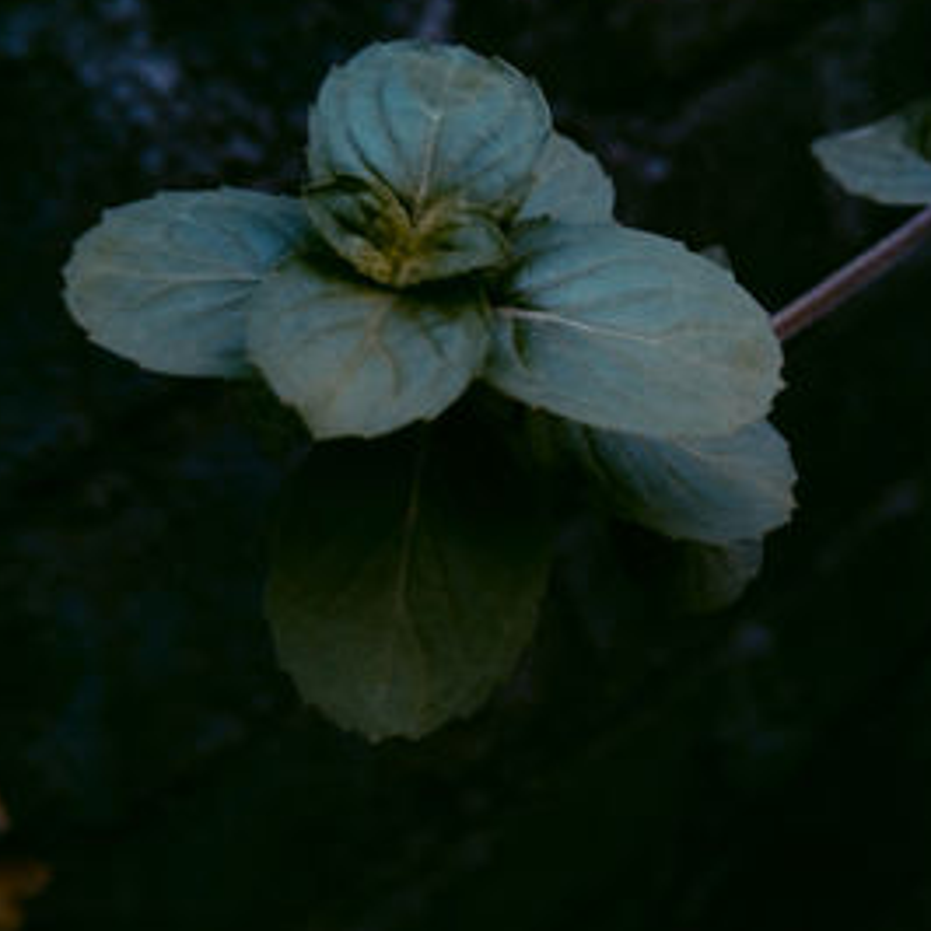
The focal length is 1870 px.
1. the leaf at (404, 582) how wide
2.8cm
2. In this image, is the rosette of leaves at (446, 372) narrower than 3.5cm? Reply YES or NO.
NO
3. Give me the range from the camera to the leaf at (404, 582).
17.3cm
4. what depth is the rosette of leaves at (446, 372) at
15.9cm
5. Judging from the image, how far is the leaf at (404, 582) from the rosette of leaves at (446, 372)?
2.4cm
